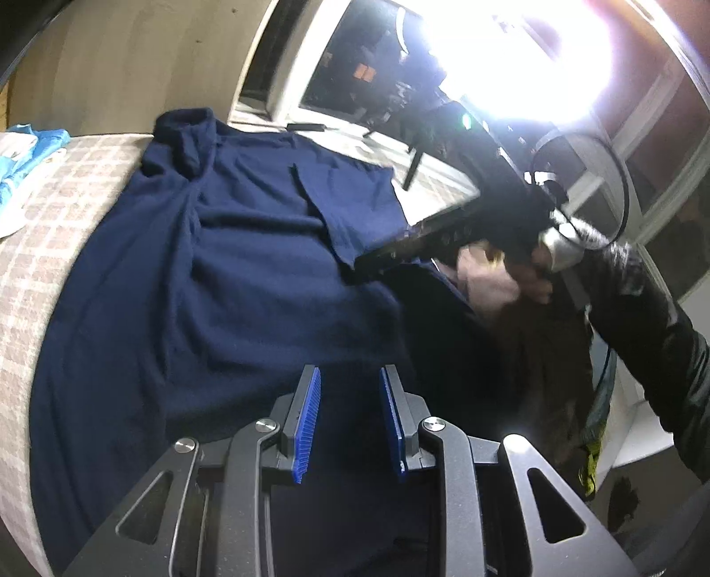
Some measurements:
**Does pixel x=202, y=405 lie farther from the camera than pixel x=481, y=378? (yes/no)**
No.

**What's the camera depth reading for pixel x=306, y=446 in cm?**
7.8

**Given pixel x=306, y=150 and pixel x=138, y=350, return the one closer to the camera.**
pixel x=138, y=350

